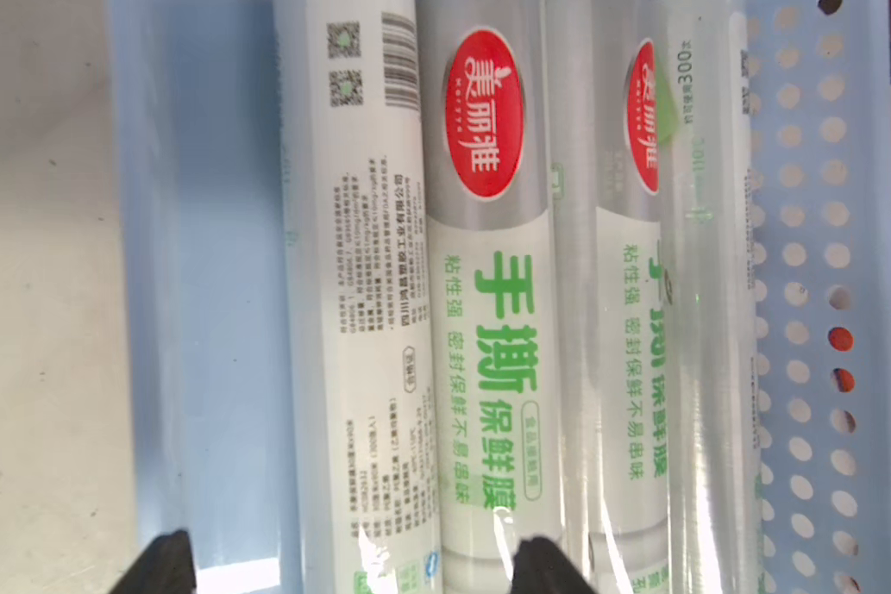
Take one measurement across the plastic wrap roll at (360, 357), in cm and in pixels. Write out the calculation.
True size ≈ 4.5 cm
Edges: (292, 361), (430, 354)
Size in the image = √((430 - 292)² + (361 - 354)²) = 138 px
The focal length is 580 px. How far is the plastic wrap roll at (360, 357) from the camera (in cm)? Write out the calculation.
Distance from the camera = focal length · true size / size in the image = 580 · 4.5 / 138 = 18.9 cm
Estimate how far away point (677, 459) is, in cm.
23.0
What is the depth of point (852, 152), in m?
0.21
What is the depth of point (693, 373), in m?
0.23
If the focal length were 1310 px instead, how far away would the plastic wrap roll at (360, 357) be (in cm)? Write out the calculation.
Distance from the camera = focal length · true size / size in the image = 1310 · 4.5 / 138 = 42.7 cm
